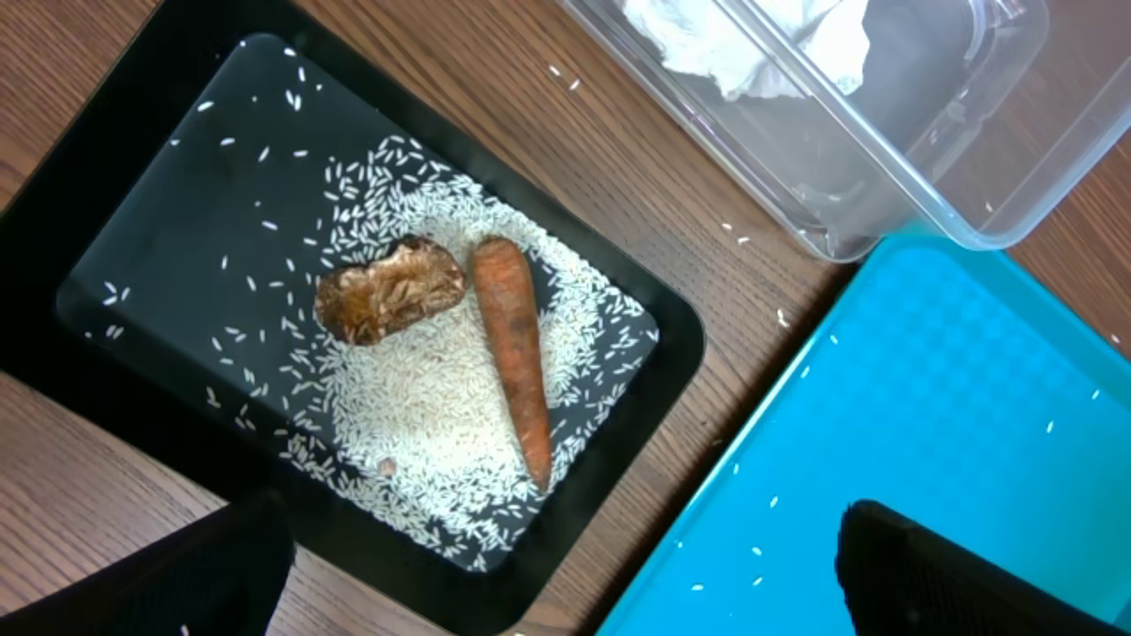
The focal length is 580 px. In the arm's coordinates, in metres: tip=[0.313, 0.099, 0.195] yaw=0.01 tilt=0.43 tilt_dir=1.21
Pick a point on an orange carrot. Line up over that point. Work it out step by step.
Orange carrot: pixel (515, 361)
Going straight down, the gripper lands at: (503, 369)
Gap right in the image ~ 0.005 m
Gap up in the image ~ 0.005 m
Image right, in the arm's axes = (cos(yaw), sin(yaw)) = (cos(0.01), sin(0.01)) = (1.000, 0.010)
Image up, in the arm's axes = (-sin(yaw), cos(yaw)) = (-0.010, 1.000)
Move = gap right * image right + gap up * image up = 0.005 * (1.000, 0.010) + 0.005 * (-0.010, 1.000) = (0.005, 0.005) m
Target = tip + move = (0.313, 0.099) + (0.005, 0.005) = (0.318, 0.104) m
Length of the move = sqrt(0.005**2 + 0.005**2) = 0.007 m
Lined up before moving (within 0.02 m)? 0.007 < 0.02, so yes
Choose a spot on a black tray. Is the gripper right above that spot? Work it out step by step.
Black tray: pixel (161, 196)
Going straight down, the gripper lands at: (503, 369)
Gap right in the image ~ -0.156 m
Gap up in the image ~ 0.079 m
Image right, in the arm's axes = (cos(yaw), sin(yaw)) = (cos(0.01), sin(0.01)) = (1.000, 0.010)
Image up, in the arm's axes = (-sin(yaw), cos(yaw)) = (-0.010, 1.000)
Move = gap right * image right + gap up * image up = -0.156 * (1.000, 0.010) + 0.079 * (-0.010, 1.000) = (-0.157, 0.077) m
Target = tip + move = (0.313, 0.099) + (-0.157, 0.077) = (0.156, 0.176) m
Length of the move = sqrt((-0.157)**2 + 0.077**2) = 0.175 m
Lined up (within 0.02 m)? 0.175 >= 0.02, so no
